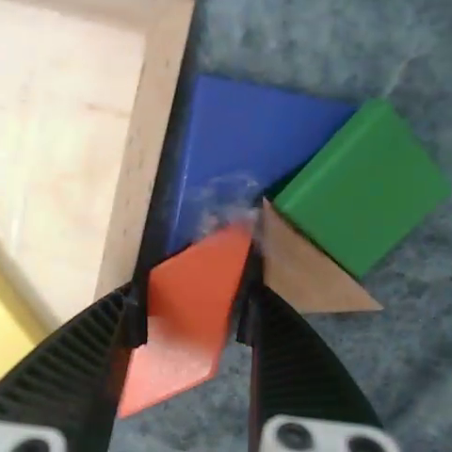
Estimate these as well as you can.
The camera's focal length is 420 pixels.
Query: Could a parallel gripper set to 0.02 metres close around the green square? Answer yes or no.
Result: No
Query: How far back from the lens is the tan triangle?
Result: Somewhere near 0.119 metres.
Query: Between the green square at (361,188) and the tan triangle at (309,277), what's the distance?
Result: 0.028 metres or so.
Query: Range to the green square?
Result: 0.109 metres, roughly.
